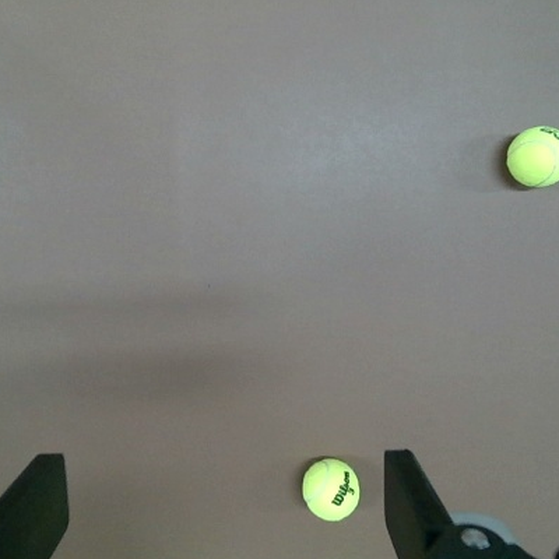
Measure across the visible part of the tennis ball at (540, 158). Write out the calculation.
Real size ~ 6.4 cm
Endpoints: (540, 126), (540, 186)
Size in pixels = 186 - 126 = 60 px
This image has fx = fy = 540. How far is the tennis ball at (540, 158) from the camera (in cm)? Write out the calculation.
Distance from the camera = focal length * real size / size in pixels = 540 * 6.4 / 60 = 57.6 cm
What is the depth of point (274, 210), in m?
0.642
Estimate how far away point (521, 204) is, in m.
0.636
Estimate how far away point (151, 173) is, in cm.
63.9
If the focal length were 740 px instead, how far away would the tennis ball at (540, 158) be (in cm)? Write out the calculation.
Distance from the camera = focal length * real size / size in pixels = 740 * 6.4 / 60 = 78.9 cm
